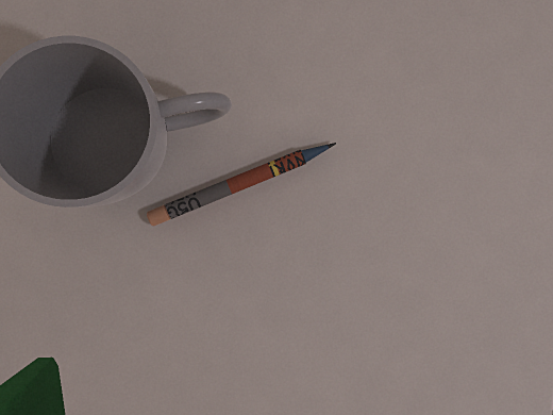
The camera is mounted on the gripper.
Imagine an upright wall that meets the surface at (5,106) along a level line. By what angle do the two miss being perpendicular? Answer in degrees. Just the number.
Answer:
88
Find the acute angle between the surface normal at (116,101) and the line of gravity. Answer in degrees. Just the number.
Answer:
0
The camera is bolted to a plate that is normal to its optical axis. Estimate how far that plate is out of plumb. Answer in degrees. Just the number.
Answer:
88
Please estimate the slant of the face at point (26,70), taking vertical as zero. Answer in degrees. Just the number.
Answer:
2
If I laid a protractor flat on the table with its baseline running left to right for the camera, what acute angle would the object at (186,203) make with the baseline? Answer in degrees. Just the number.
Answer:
23
